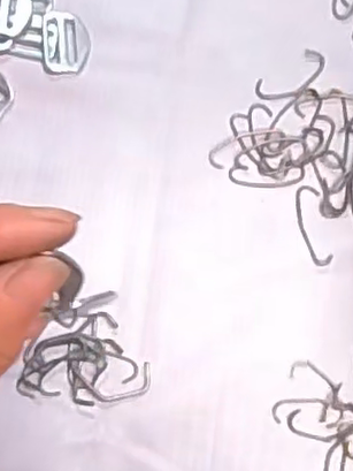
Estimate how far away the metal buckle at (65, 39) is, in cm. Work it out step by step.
Opposite edges: (65, 11), (65, 75)
True size ≈ 3.2 cm
Size in pixels = 75 - 11 = 64 px
Focal length ≈ 730 px
Depth = focal length * true size / size in pixels = 730 * 3.2 / 64 = 36.5 cm
